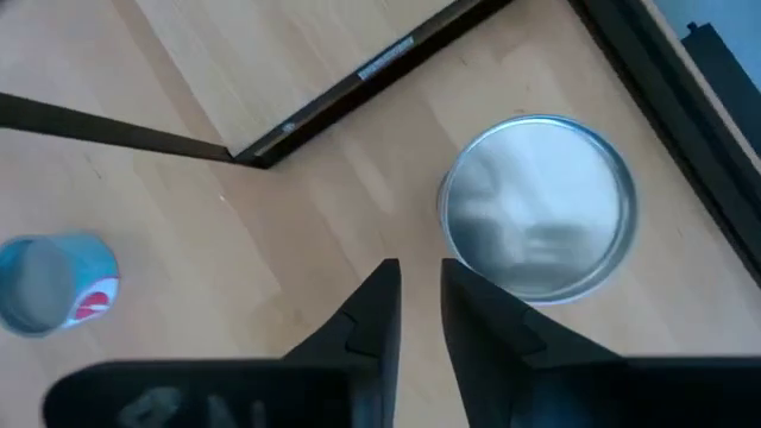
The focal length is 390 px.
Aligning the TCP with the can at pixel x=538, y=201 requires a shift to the right.
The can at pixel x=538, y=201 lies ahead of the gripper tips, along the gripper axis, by 4 centimetres.
